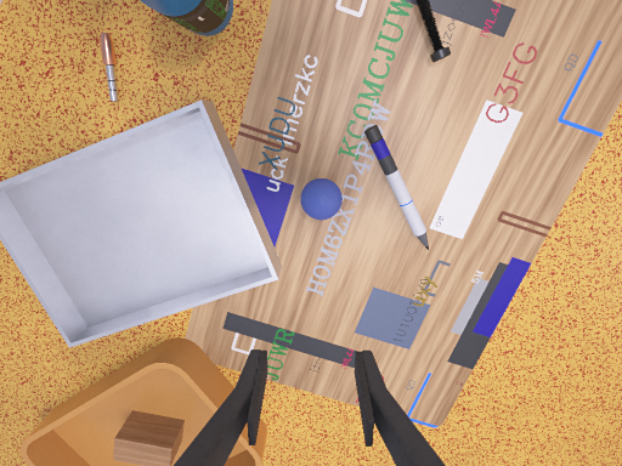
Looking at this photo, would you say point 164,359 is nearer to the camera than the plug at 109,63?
no
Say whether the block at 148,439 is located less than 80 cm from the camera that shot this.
yes
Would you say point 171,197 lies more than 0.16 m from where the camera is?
yes
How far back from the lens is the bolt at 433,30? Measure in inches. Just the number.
12
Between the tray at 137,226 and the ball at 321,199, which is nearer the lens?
ball
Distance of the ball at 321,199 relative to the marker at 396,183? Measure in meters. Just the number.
0.07
